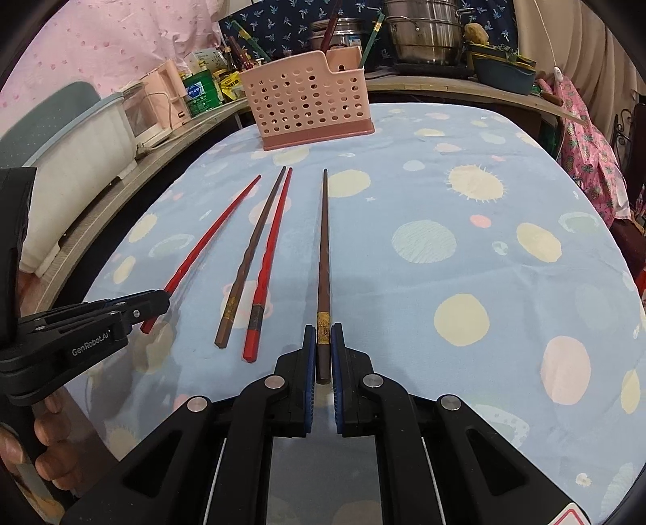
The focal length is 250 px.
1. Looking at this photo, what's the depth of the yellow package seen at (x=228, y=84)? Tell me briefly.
The depth is 79.7 cm.
